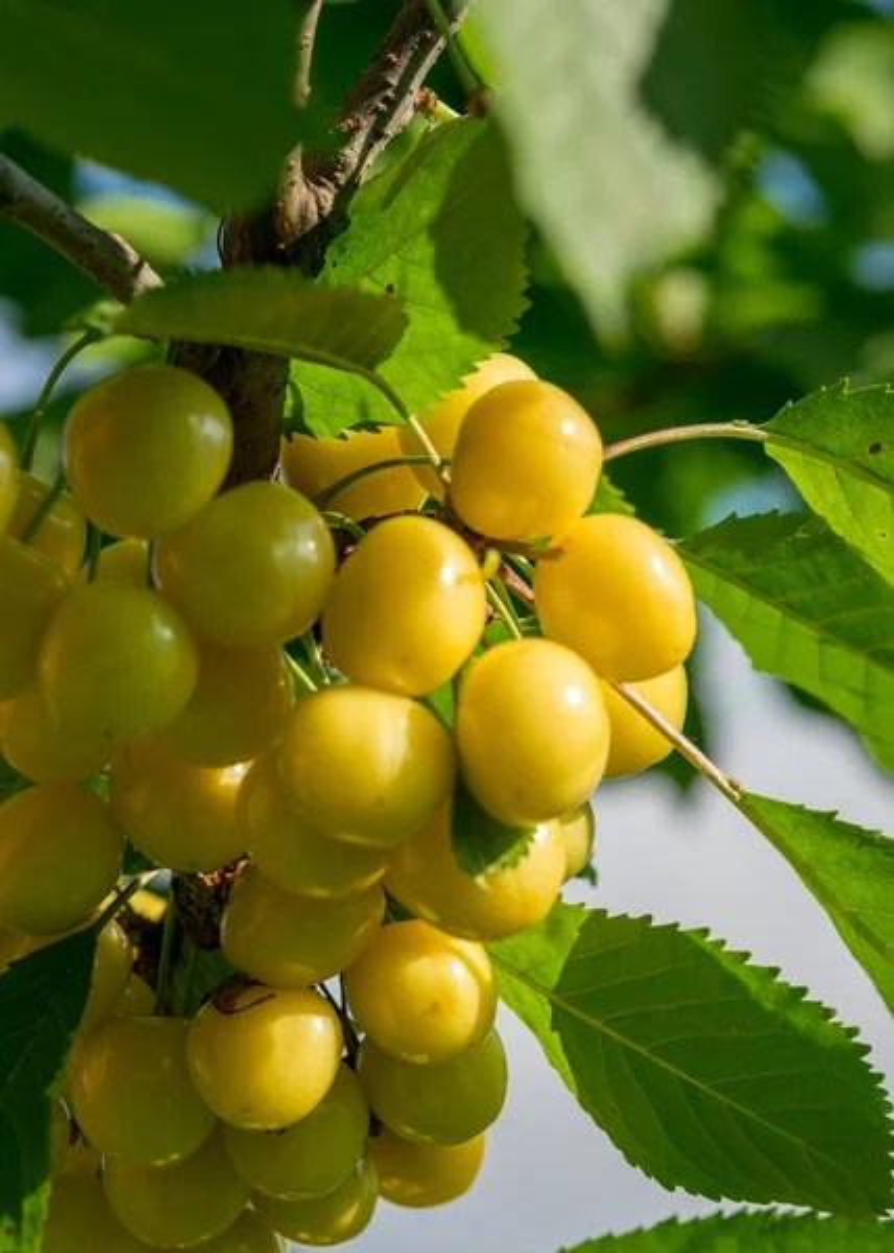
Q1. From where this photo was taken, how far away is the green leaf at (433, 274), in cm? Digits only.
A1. 33.4

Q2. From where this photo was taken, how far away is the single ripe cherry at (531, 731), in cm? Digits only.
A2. 28.5

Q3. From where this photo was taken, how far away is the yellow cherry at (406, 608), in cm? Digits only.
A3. 29.1

